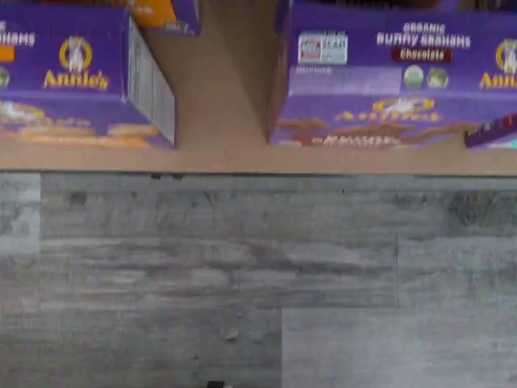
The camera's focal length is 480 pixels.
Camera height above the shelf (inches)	17.6
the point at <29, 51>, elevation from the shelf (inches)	7.9
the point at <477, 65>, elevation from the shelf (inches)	8.0
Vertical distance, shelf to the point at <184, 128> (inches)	0.0
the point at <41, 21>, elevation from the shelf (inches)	7.9
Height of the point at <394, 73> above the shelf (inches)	8.0
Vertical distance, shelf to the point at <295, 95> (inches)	7.6
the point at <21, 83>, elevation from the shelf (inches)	7.9
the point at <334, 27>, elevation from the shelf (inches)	8.0
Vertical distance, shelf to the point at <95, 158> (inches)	0.0
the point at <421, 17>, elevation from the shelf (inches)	8.1
